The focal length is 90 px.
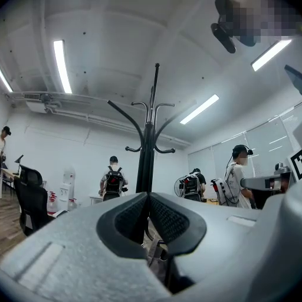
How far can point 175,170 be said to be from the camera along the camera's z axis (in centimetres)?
354.0

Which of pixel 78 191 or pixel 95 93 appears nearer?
pixel 78 191

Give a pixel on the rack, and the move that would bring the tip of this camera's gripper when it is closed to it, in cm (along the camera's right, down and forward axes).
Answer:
(146,154), offset (-1.8, -4.0, 21.2)

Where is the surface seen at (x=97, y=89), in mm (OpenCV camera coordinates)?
(-1756, -2050, 2302)

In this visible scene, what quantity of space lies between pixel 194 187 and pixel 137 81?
10.244 ft

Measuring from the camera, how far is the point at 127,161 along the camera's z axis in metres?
2.86

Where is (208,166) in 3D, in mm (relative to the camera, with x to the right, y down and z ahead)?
(1964, 523, 2771)

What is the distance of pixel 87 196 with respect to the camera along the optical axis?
2.03 m

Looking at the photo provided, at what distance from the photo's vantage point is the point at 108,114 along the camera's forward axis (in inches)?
114.80

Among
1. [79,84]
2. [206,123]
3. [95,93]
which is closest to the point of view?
[79,84]

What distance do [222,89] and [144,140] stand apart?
132.98 inches

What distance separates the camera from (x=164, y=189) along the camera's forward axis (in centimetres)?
309.6

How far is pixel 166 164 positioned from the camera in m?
3.44

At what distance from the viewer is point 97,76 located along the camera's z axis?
187.8 cm

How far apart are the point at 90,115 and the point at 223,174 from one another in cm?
427.8

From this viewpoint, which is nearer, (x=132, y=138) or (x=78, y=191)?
(x=78, y=191)

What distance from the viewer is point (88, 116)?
2.19 metres

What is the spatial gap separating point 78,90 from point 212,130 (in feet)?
16.29
